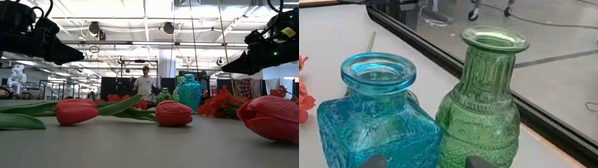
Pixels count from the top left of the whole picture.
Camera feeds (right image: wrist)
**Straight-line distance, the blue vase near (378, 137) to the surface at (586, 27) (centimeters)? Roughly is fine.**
Roughly 456 cm.

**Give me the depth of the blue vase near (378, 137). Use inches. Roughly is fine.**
Somewhere near 7 in.

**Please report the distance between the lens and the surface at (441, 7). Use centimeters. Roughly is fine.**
The camera is 451 cm from the surface at (441, 7).

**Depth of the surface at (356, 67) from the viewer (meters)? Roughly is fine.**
0.20 m.

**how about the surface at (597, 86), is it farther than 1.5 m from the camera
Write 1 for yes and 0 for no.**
1

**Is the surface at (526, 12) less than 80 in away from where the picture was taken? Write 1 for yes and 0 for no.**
0

